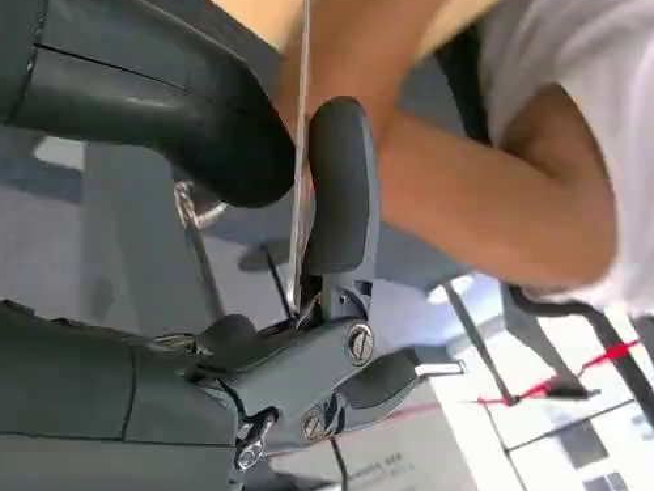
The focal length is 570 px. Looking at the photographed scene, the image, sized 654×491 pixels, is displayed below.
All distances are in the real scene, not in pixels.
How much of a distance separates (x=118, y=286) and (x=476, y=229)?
0.894 m

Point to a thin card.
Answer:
(305,64)

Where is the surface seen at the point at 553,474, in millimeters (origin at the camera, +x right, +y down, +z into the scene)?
(1817, 1839, 4683)

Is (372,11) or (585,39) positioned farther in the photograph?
(585,39)

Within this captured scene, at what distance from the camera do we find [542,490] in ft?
15.367

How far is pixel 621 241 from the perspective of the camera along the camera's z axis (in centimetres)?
55.0

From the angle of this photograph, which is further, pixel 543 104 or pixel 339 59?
pixel 543 104

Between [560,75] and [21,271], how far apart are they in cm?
185.7

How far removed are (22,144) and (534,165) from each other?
1.319 meters

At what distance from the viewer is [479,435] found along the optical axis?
489.5 cm

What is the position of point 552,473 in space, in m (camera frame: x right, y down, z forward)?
(1.806, 1.828, 4.682)

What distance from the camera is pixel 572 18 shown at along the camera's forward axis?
58.4cm

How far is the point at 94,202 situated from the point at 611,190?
1120 millimetres

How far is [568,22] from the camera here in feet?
1.921

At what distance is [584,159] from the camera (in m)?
0.547

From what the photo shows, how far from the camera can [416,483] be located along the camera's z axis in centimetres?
469.0

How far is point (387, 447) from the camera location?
4836 millimetres

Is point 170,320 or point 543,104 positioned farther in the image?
point 170,320
